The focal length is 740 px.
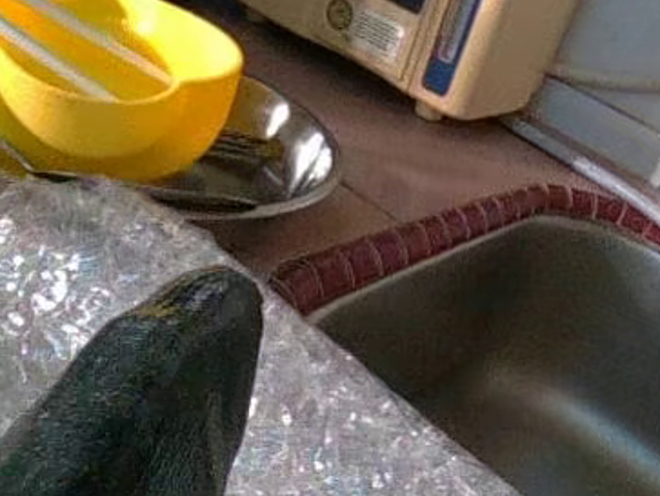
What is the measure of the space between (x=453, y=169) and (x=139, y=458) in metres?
0.36

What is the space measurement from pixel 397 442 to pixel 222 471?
0.09 metres

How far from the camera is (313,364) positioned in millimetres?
181

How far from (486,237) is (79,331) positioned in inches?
9.91

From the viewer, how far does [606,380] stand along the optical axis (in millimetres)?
460

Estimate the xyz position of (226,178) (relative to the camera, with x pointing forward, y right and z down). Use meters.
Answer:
(0.291, -0.039, -0.027)

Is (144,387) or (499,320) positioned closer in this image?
(144,387)

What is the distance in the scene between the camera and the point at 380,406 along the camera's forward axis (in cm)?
17.5

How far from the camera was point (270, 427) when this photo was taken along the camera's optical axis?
0.16m

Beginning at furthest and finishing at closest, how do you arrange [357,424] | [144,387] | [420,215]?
[420,215] > [357,424] > [144,387]

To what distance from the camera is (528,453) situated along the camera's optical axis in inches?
17.88

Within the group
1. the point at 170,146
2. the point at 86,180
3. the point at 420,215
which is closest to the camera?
the point at 86,180

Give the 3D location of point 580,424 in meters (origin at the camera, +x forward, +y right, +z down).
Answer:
(0.469, 0.167, 0.117)

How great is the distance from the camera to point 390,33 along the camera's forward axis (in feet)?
1.41

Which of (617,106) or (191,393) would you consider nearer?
(191,393)

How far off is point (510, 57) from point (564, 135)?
135 millimetres

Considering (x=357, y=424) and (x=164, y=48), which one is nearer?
(x=357, y=424)

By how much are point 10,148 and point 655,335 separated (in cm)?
37.1

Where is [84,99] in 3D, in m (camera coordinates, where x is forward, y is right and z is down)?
(0.229, -0.072, -0.044)

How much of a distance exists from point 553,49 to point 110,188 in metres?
0.37

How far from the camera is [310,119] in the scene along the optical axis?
0.31 metres

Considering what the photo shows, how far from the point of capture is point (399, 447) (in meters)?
0.17

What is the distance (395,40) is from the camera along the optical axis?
0.43 m
